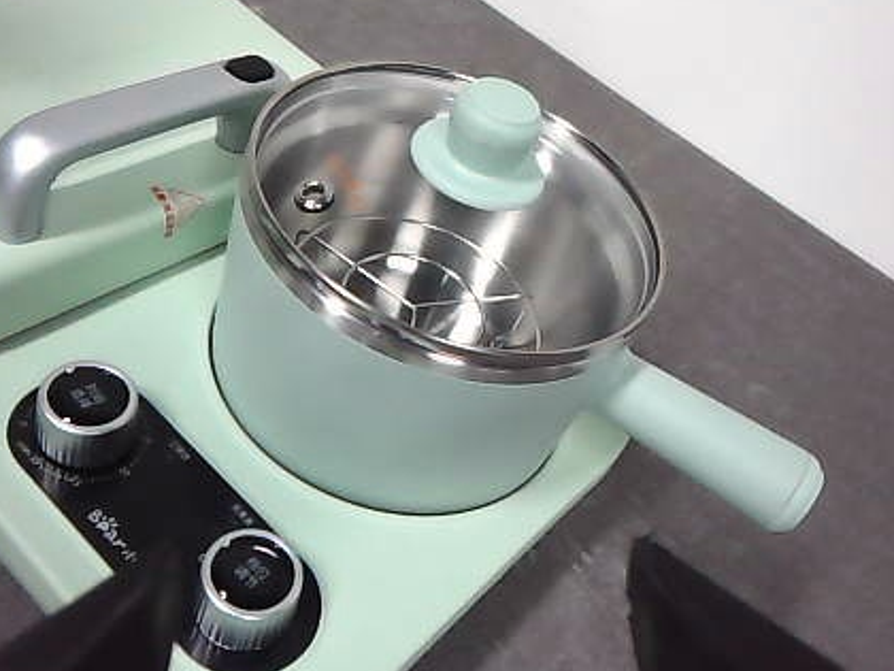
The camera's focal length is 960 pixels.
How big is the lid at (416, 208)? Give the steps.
Physical size ≈ 14.9 cm
Edge pixels: (254, 161), (658, 279)
Size in pixels = √((658 − 254)² + (279 − 161)²) = 421 px
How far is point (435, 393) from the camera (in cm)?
30.4
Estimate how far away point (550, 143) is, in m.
0.37
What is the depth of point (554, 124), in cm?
36.9
